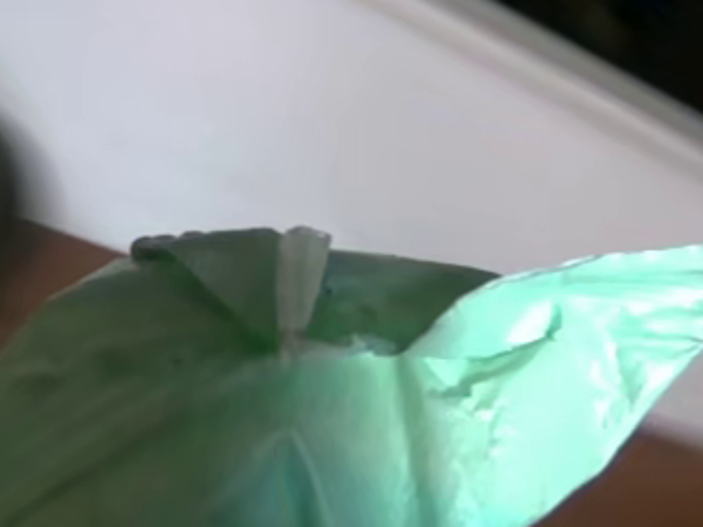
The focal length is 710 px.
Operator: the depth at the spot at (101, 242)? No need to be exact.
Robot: about 0.66 m
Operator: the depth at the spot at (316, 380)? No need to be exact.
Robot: about 0.08 m
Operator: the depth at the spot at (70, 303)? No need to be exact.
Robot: about 0.09 m
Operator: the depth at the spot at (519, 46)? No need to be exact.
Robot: about 0.52 m
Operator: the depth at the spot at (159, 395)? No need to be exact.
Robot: about 0.08 m
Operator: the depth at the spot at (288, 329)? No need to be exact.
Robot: about 0.08 m
